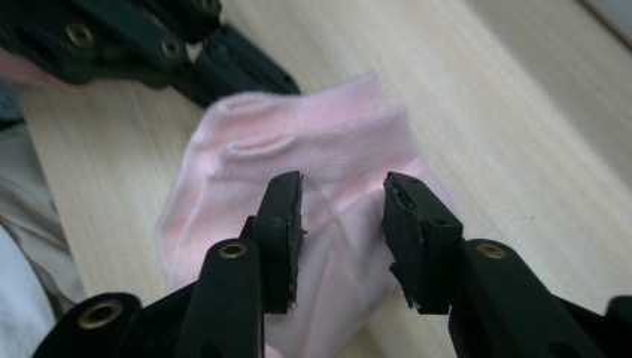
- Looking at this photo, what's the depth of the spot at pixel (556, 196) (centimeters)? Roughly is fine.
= 13
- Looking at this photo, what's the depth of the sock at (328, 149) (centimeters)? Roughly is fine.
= 9
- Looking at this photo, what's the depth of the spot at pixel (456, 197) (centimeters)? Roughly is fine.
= 13
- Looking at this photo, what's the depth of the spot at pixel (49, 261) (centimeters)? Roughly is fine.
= 18
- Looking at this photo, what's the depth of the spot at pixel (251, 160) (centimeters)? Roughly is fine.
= 9
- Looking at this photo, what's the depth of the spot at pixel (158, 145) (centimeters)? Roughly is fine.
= 14
